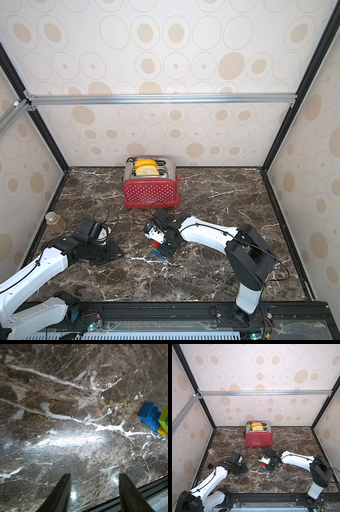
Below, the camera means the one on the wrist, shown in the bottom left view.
distance from fingertips to the small yellow brick near (161, 431)? Measure in mm. Return JSON.
Answer:
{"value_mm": 169}
What horizontal-and-vertical displacement aligns the gripper with the blue brick near (149, 417)? Measure in mm. Return JSON. Count right and down as positive.
Answer:
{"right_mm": 105, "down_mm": -5}
What's the remaining forward stroke to the blue brick near (149, 417)? Measure in mm. Return JSON.
Answer:
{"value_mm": 115}
